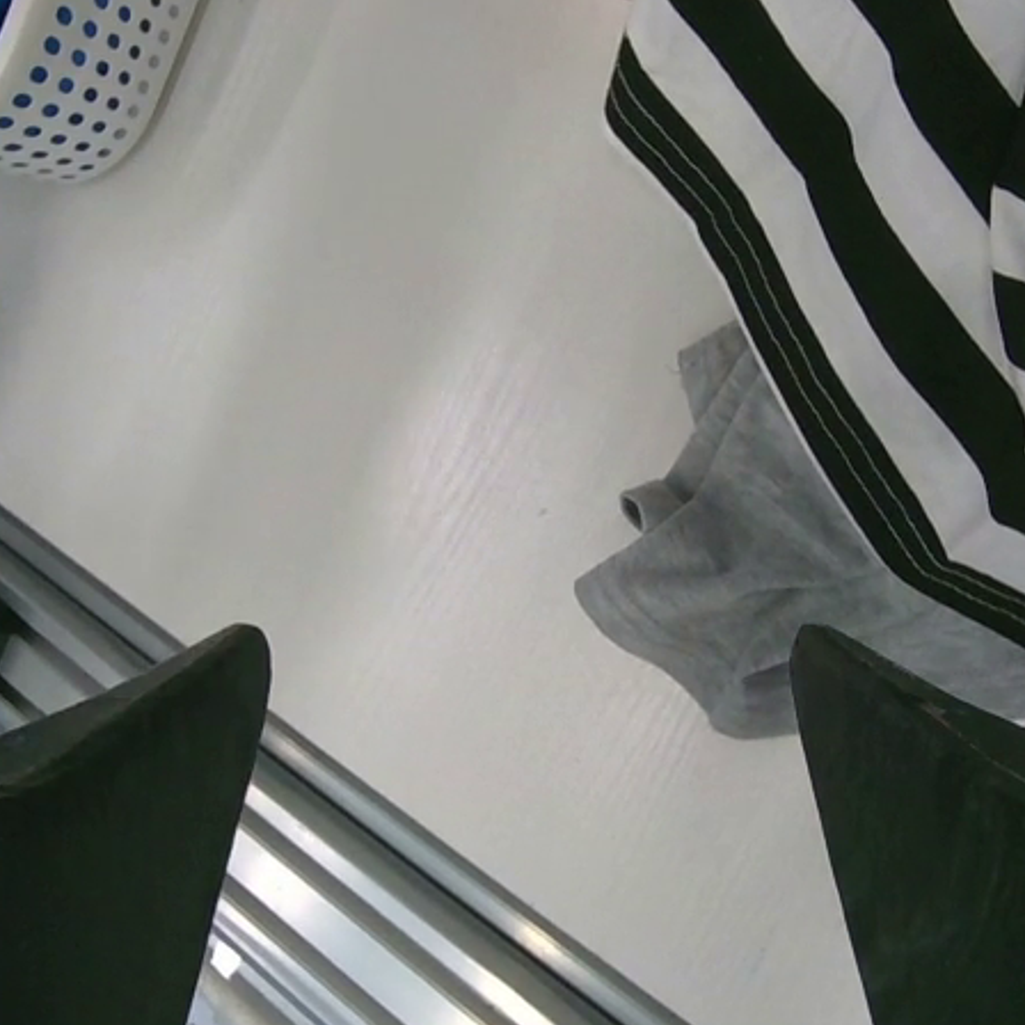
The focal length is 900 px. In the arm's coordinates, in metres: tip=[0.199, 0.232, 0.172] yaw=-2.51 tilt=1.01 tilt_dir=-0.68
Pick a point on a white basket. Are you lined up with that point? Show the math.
White basket: at (60, 99)
Spot straight below the gripper: (698, 619)
Offset right in the picture ≈ -0.240 m
Offset up in the picture ≈ 0.195 m
Picture right, in the arm's axes = (cos(yaw), sin(yaw)) = (cos(-2.51), sin(-2.51)) = (-0.807, -0.590)
Picture up, in the arm's axes = (-sin(yaw), cos(yaw)) = (0.590, -0.807)
Move = offset right · picture right + offset up · picture up = -0.240 · (-0.807, -0.590) + 0.195 · (0.590, -0.807) = (0.309, -0.016) m
New position = tip + move = (0.199, 0.232) + (0.309, -0.016) = (0.508, 0.216) m
Length of the move = √(0.309² + (-0.016)²) = 0.309 m
Lined up (within 0.02 m)? 0.309 ≥ 0.02, so no
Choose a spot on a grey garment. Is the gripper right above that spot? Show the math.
Grey garment: at (747, 554)
Spot straight below the gripper: (698, 619)
Offset right in the picture ≈ 0.013 m
Offset up in the picture ≈ 0.020 m
Picture right, in the arm's axes = (cos(yaw), sin(yaw)) = (cos(-2.51), sin(-2.51)) = (-0.807, -0.590)
Picture up, in the arm's axes = (-sin(yaw), cos(yaw)) = (0.590, -0.807)
Move = offset right · picture right + offset up · picture up = 0.013 · (-0.807, -0.590) + 0.020 · (0.590, -0.807) = (0.001, -0.024) m
New position = tip + move = (0.199, 0.232) + (0.001, -0.024) = (0.200, 0.208) m
Length of the move = √(0.001² + (-0.024)²) = 0.024 m
Lined up (within 0.02 m)? 0.024 ≥ 0.02, so no
